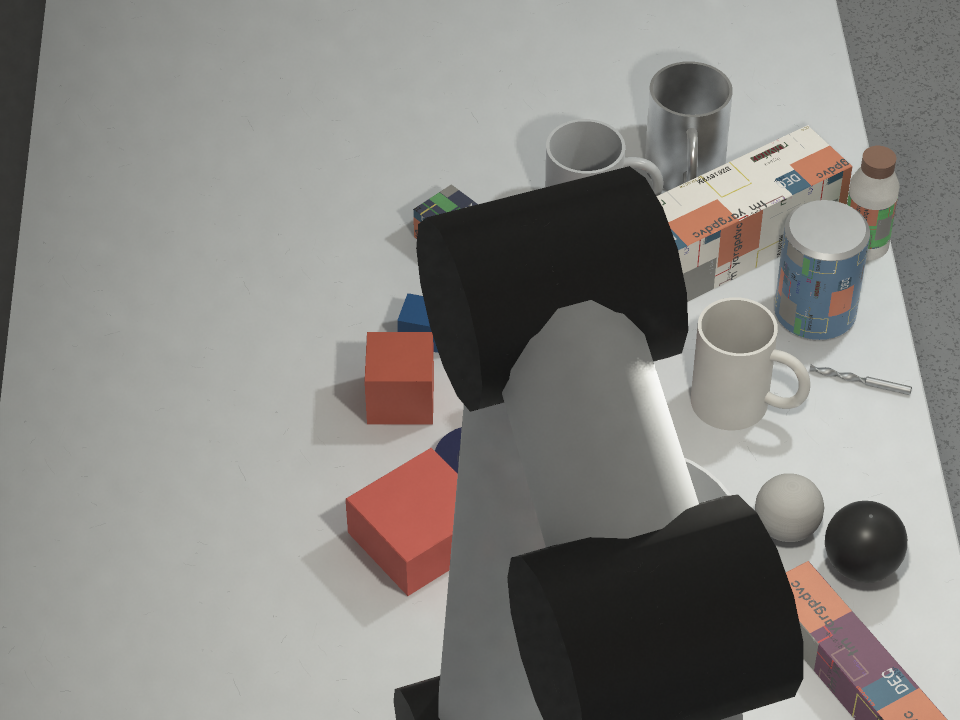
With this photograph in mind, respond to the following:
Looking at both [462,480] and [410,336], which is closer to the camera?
[462,480]

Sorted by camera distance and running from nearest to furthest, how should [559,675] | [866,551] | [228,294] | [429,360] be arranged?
[559,675] < [866,551] < [429,360] < [228,294]

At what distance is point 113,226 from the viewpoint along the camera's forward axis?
7.349 ft

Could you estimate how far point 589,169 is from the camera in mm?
2243

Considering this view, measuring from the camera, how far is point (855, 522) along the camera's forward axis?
1923mm

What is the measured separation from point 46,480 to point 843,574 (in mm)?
673

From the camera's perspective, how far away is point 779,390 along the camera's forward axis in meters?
2.102

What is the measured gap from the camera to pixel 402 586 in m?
1.953

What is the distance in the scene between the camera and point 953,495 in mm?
3012

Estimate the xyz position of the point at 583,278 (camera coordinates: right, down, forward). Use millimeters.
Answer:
(52, -41, 1213)

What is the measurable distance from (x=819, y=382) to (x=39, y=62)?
0.853 metres

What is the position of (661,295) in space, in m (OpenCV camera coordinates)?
(0.093, -0.033, 1.225)

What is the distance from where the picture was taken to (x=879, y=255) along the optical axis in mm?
2206

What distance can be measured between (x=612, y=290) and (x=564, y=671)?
0.672 feet

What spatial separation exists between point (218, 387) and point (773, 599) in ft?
3.424

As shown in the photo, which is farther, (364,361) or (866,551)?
(364,361)

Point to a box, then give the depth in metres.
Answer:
(749, 206), 2.145 metres

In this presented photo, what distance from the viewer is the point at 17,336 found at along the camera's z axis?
2.148 meters
